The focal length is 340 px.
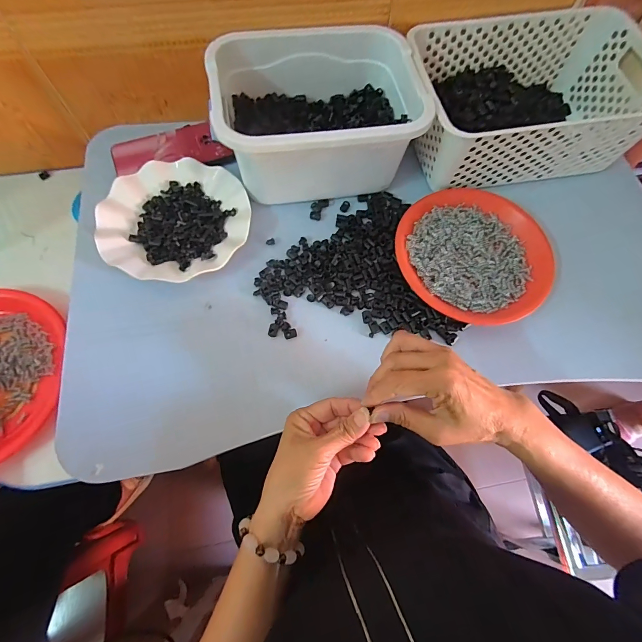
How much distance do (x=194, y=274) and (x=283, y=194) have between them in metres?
0.160

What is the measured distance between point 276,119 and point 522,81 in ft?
1.282

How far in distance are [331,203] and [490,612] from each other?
498 millimetres

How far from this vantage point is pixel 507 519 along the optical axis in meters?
0.859

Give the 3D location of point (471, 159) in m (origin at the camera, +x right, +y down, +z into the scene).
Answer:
(0.189, -0.202, 0.424)

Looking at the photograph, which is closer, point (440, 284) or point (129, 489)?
point (440, 284)

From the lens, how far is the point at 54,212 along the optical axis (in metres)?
0.517

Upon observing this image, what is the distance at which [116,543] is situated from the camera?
2.562 feet

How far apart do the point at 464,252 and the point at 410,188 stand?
125 millimetres

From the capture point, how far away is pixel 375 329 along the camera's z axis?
0.412 metres

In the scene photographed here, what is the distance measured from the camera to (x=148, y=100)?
0.474 m

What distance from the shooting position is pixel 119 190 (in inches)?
17.04

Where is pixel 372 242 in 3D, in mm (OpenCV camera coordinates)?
(68, -105, 449)

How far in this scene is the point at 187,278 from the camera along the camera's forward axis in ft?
1.302

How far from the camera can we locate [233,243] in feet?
1.410

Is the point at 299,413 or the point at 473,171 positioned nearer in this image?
the point at 299,413

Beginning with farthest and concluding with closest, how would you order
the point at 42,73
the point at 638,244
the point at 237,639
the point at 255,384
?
the point at 638,244 > the point at 42,73 > the point at 255,384 > the point at 237,639

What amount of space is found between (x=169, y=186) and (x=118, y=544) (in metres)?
0.814

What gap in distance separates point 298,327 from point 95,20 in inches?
17.21

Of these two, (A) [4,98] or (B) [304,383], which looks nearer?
(B) [304,383]

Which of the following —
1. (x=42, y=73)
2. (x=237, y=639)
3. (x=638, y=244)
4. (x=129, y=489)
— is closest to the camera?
(x=237, y=639)

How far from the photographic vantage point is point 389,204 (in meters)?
0.478

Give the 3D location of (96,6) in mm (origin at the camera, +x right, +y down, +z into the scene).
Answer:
(-262, -366, 394)
